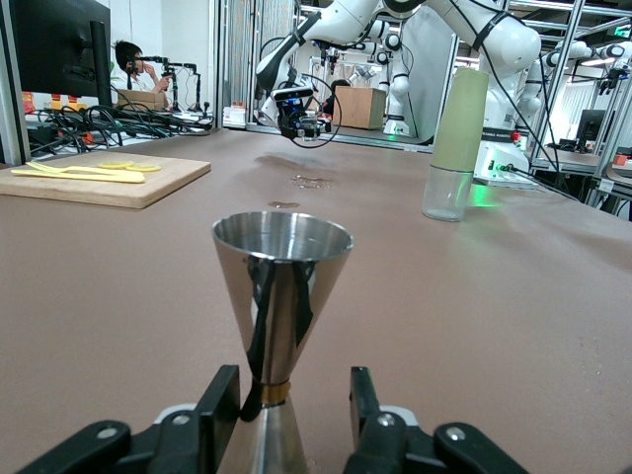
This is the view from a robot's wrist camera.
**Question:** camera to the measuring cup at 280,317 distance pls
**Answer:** 117 millimetres

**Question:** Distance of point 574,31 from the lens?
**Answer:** 2229 millimetres

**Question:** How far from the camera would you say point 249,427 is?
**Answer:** 147 millimetres

